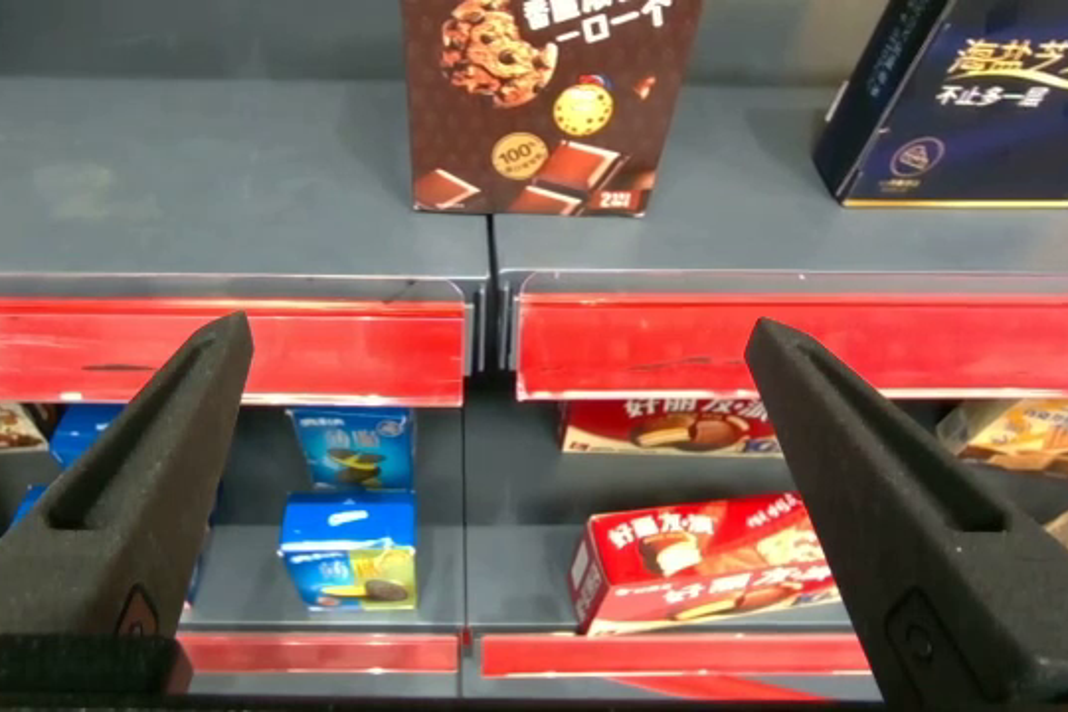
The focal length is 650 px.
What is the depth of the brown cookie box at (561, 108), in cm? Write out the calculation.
Real size ~ 8.4 cm
Edges: (408, 108), (673, 108)
Size in the image = 673 - 408 = 265 px
Depth = focal length * real size / size in the image = 650 * 8.4 / 265 = 20.6 cm
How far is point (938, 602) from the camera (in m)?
0.074
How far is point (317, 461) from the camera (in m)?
0.540
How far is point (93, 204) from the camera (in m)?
0.254
